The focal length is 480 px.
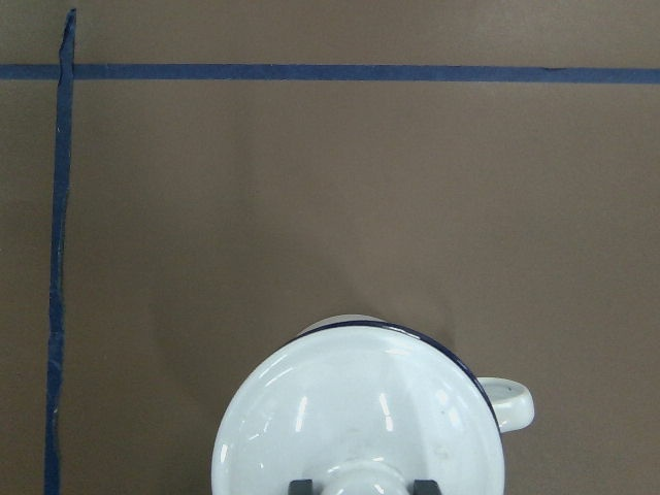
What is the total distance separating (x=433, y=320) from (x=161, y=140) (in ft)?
0.650

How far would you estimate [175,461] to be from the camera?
285 mm

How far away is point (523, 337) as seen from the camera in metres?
0.288

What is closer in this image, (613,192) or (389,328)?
(389,328)

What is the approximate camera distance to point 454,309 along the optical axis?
289 millimetres

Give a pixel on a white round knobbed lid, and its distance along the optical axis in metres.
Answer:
(356, 413), 0.173 metres

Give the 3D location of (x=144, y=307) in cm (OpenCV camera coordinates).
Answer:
(-11.2, 3.5, 28.9)

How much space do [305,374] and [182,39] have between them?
0.749 ft

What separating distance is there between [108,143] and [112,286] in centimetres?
8.7

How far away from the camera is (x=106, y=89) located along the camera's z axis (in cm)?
29.4

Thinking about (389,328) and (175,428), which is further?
(175,428)

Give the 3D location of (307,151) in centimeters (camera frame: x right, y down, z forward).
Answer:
(-1.4, -6.1, 29.3)

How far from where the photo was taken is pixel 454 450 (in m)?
0.176

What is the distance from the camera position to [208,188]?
11.49 inches

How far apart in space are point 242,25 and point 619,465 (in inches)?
13.83

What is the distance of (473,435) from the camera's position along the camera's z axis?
17.8cm

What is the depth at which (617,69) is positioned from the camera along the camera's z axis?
0.295 metres
